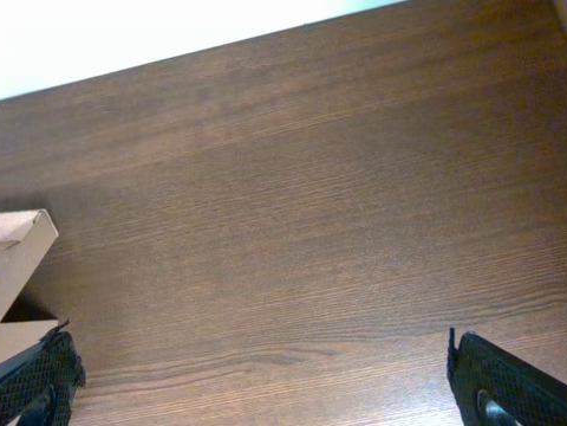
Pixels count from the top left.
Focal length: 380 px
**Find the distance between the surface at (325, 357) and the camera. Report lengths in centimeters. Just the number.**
43.0

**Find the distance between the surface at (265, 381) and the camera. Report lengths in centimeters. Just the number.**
42.6

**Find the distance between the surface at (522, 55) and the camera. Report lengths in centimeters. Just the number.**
50.3

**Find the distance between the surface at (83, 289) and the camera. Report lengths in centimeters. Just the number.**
45.9

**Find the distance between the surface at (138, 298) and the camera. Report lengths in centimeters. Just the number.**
45.3

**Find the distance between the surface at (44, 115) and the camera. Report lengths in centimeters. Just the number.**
51.6

